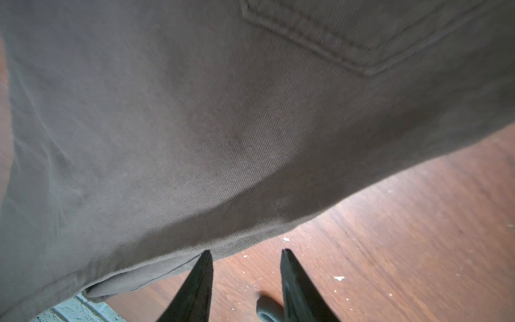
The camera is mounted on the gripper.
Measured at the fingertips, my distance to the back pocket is 11.4 centimetres.
